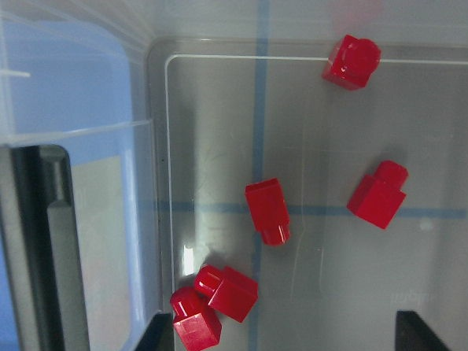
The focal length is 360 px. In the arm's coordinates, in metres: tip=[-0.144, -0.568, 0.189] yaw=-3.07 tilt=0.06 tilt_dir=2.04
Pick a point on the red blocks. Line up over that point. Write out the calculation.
Red blocks: pixel (267, 208)
Where the gripper would land: (265, 226)
Gap right in the picture ~ 0.002 m
Gap up in the picture ~ 0.016 m
Picture right, in the arm's axes = (cos(yaw), sin(yaw)) = (cos(-3.07), sin(-3.07)) = (-0.997, -0.072)
Picture up, in the arm's axes = (-sin(yaw), cos(yaw)) = (0.072, -0.997)
Move = gap right * picture right + gap up * picture up = 0.002 * (-0.997, -0.072) + 0.016 * (0.072, -0.997) = (-0.001, -0.016) m
Goal = tip + move = (-0.144, -0.568) + (-0.001, -0.016) = (-0.145, -0.584) m
Length of the move = sqrt((-0.001)**2 + (-0.016)**2) = 0.016 m
Lined up before moving (within 0.02 m)? 0.016 < 0.02, so yes
